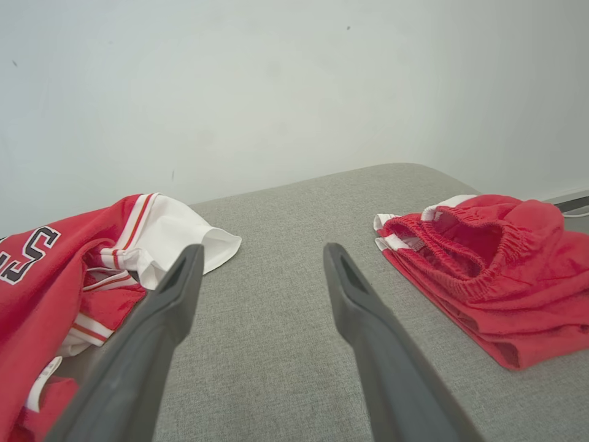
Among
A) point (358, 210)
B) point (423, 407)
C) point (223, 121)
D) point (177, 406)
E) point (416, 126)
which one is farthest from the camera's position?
point (416, 126)

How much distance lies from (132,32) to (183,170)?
233 millimetres

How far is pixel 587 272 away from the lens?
0.703 ft

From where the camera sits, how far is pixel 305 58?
517 mm

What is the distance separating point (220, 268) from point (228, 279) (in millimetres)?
19

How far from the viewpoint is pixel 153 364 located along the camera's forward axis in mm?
65

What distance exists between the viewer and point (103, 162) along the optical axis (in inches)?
20.42

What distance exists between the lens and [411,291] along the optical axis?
24.4cm

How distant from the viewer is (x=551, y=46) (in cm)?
60.4

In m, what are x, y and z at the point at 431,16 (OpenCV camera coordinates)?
(0.240, -0.359, 0.532)

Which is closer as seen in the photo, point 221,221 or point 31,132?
point 221,221

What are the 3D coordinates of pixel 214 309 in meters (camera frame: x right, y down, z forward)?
(-0.065, 0.072, 0.241)

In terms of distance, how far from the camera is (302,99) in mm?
548

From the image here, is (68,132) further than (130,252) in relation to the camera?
Yes

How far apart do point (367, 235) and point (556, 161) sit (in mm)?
728

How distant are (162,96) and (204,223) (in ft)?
1.053

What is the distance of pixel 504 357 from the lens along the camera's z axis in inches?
7.73

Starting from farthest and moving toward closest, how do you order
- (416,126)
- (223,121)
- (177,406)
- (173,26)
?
(416,126) > (223,121) > (173,26) > (177,406)

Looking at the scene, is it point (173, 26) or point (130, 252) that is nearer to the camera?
point (130, 252)

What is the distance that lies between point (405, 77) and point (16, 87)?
66.8cm

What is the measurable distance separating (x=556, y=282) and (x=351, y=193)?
22.6 centimetres

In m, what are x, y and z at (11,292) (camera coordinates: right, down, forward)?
(-0.201, 0.051, 0.194)

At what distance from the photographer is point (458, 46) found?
567 millimetres
